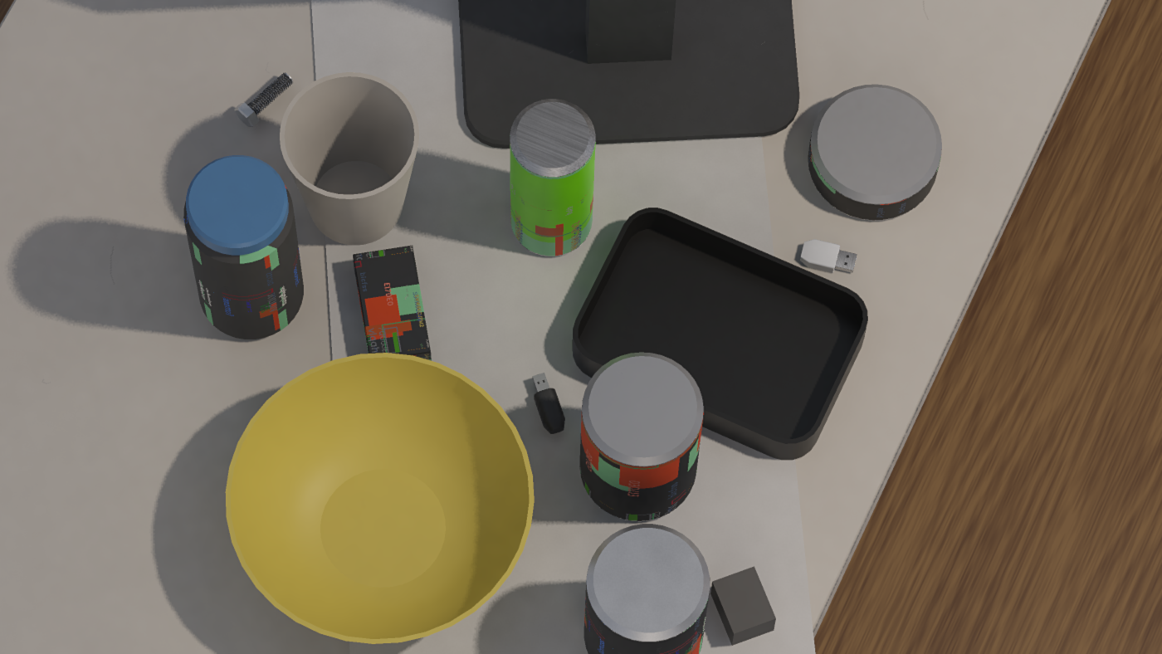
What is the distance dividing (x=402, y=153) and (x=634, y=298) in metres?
0.175

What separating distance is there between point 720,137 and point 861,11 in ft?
0.442

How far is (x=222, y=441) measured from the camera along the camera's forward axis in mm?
2547

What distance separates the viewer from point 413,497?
2528 mm

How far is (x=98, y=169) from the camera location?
8.584 ft

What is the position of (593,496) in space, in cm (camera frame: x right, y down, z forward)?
(0.8, 10.6, 252.0)

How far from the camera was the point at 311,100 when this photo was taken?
8.315 ft

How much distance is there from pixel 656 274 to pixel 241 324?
0.270 meters

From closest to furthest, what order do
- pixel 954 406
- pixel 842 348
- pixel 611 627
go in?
pixel 611 627, pixel 842 348, pixel 954 406

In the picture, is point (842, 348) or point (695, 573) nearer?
point (695, 573)

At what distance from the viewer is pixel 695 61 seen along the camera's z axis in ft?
8.654

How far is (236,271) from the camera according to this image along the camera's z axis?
96.96 inches

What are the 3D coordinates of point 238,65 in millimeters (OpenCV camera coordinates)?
(-225, -172, 2646)

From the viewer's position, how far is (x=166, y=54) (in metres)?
2.648

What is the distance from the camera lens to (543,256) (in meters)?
2.595

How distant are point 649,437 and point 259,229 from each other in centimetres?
26.8

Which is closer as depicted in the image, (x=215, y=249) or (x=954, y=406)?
(x=215, y=249)
